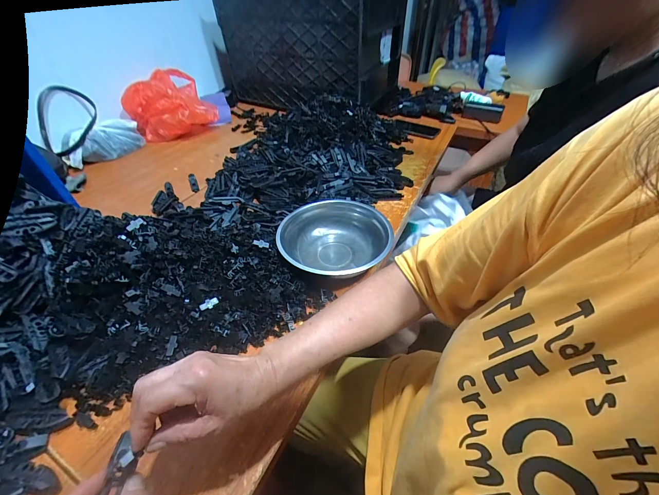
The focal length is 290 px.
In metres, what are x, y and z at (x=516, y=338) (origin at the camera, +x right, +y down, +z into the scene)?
(0.143, 0.070, 0.222)

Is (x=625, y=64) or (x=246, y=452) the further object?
(x=625, y=64)

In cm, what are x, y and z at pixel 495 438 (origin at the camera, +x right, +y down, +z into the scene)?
(12.0, 13.7, 21.0)

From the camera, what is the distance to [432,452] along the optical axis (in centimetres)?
25.7

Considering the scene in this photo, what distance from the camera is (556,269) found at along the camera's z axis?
20.9cm

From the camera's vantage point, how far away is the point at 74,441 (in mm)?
342

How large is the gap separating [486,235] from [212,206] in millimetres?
560

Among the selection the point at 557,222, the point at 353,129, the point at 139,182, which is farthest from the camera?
the point at 353,129

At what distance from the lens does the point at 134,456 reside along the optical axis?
9.86 inches

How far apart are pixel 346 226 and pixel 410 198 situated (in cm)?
22.0

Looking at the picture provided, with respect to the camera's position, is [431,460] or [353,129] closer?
[431,460]

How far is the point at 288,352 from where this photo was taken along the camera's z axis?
308mm

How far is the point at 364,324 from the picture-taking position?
1.096ft

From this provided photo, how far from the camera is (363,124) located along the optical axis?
0.956 meters

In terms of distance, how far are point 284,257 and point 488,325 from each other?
1.069ft

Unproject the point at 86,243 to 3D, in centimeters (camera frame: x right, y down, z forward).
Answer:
(-35.1, -0.6, 42.1)

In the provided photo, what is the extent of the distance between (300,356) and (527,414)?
0.196 m

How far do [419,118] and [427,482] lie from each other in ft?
3.867

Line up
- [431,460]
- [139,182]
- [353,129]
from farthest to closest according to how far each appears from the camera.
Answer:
[353,129] → [139,182] → [431,460]

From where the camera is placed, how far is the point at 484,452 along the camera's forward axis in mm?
212

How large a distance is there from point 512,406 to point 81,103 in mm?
1276

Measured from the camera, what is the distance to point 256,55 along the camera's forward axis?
1.180 metres

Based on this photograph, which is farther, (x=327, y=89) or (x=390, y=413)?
(x=327, y=89)
